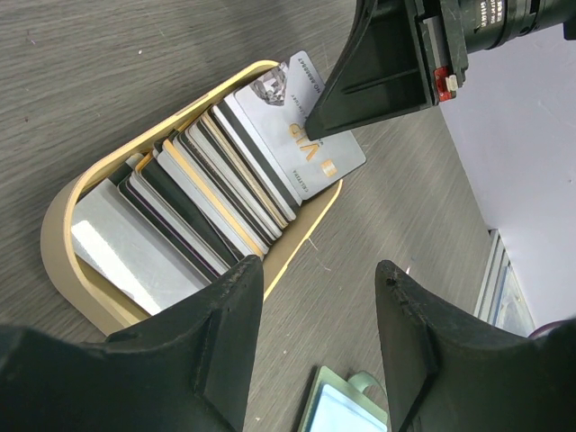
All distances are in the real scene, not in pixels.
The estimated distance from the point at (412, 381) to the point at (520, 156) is 59.5 cm.
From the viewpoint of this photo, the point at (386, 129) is 43.1 cm away.
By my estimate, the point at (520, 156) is 56.2 cm from the camera.
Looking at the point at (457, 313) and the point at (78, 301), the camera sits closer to the point at (457, 313).
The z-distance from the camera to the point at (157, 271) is 20.0 cm.
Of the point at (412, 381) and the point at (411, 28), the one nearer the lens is the point at (412, 381).
